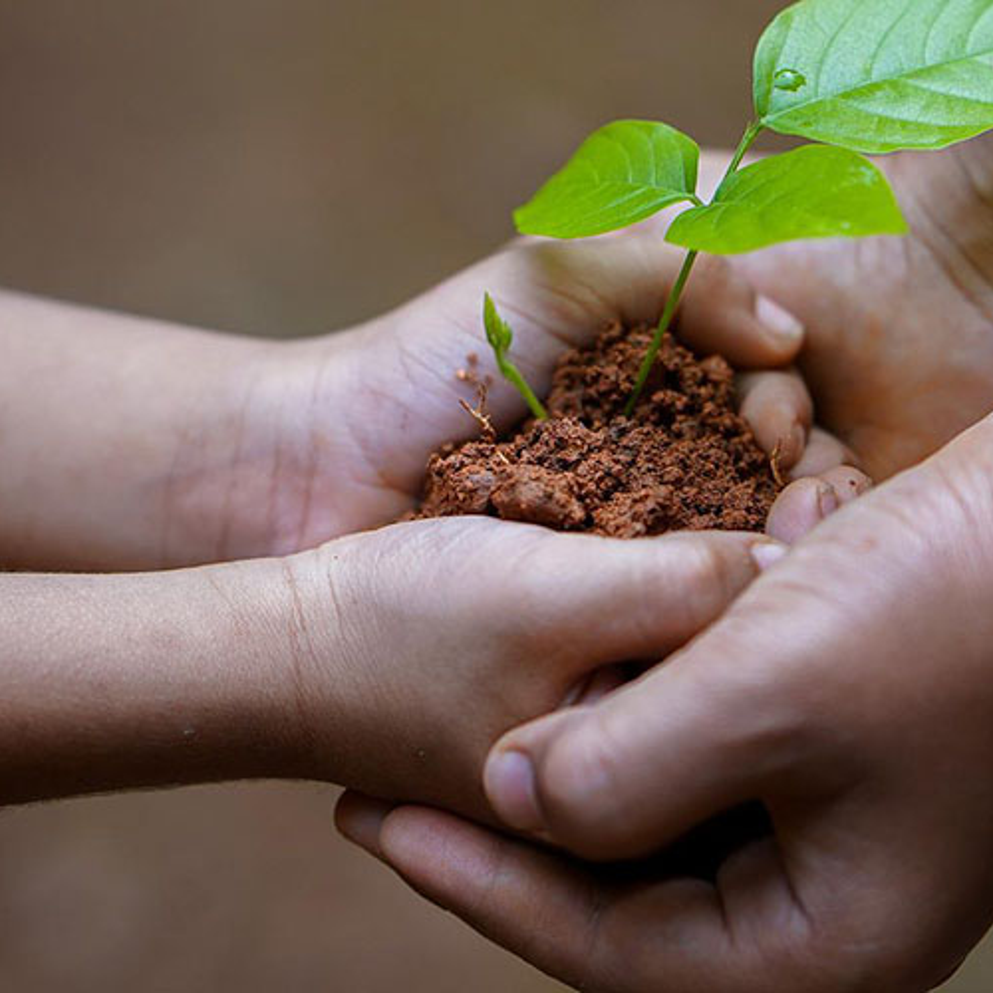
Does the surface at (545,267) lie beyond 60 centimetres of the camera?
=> No
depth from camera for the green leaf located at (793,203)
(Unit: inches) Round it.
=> The depth is 13 inches.
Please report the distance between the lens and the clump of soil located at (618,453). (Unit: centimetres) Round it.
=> Maybe 37 centimetres.
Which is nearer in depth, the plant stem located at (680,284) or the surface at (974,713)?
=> The surface at (974,713) is closer.
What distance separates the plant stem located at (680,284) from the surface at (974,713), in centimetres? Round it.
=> Somewhere around 11 centimetres.
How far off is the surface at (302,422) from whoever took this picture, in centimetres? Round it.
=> 41 centimetres or so.
